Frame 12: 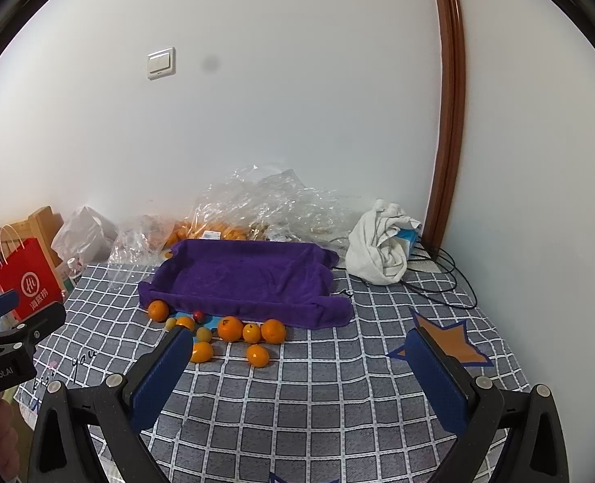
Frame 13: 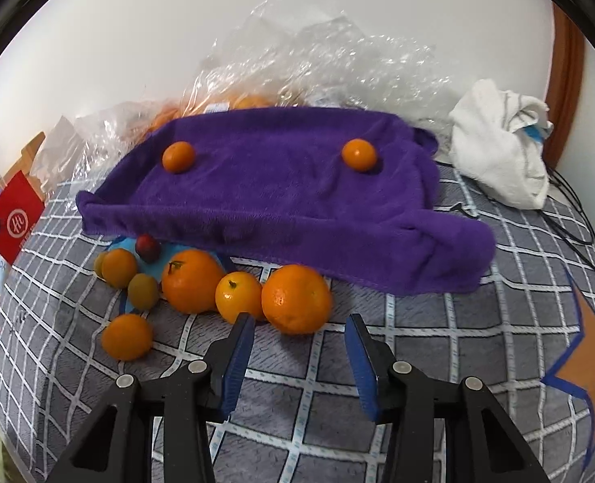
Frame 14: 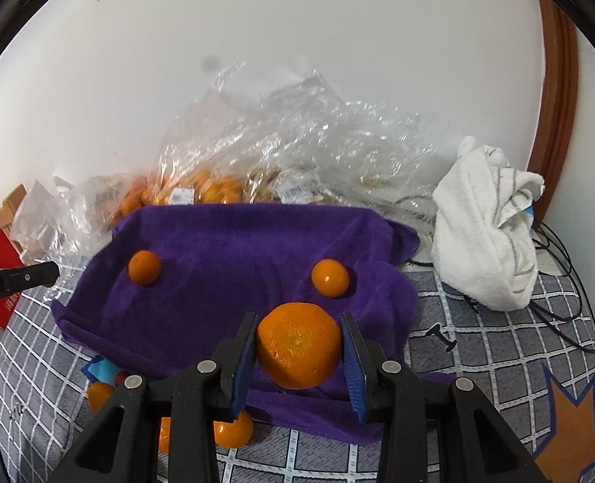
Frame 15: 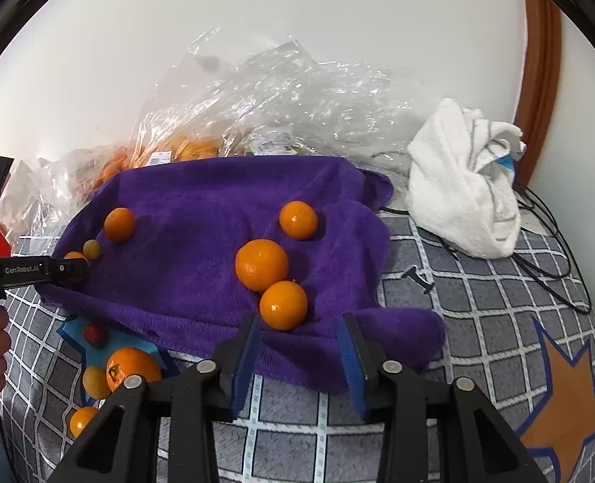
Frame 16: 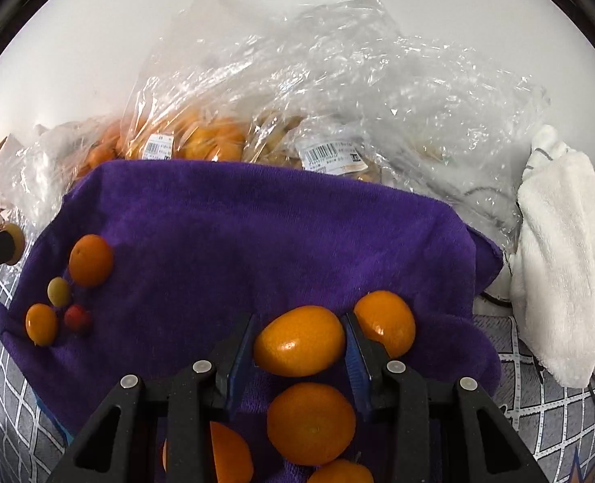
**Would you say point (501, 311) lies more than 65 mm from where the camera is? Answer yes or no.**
Yes

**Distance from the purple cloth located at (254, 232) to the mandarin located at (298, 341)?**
Approximately 96 mm

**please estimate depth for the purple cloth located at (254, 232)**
Approximately 174 mm

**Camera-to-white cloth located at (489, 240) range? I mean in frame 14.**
Approximately 174 mm

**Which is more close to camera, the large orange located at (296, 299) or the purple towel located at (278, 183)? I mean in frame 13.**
The large orange

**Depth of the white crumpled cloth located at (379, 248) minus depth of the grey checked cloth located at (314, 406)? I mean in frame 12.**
Approximately 252 mm

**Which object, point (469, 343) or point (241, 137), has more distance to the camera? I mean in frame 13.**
Point (241, 137)

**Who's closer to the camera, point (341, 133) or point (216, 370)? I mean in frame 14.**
Point (216, 370)

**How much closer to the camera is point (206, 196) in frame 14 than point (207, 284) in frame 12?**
151 mm

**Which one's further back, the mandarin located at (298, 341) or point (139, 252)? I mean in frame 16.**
Point (139, 252)

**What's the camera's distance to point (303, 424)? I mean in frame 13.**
Approximately 105 mm

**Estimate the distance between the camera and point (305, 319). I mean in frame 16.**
Approximately 103 mm

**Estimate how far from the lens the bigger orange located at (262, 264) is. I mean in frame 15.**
Approximately 172 mm

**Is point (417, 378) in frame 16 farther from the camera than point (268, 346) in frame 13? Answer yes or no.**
No

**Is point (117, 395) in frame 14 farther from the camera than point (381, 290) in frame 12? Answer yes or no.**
No

